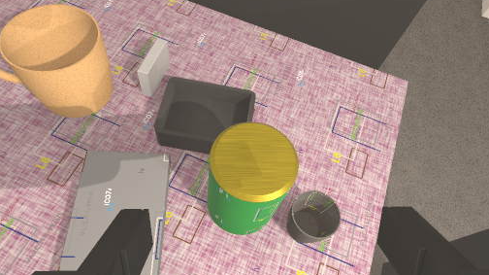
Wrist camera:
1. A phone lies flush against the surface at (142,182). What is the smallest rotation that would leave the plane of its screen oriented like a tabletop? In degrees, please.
0
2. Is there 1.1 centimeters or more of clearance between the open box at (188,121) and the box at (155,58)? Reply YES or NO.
YES
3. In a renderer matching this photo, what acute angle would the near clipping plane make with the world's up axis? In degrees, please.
58
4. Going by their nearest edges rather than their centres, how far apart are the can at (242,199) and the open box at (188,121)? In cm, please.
1.8
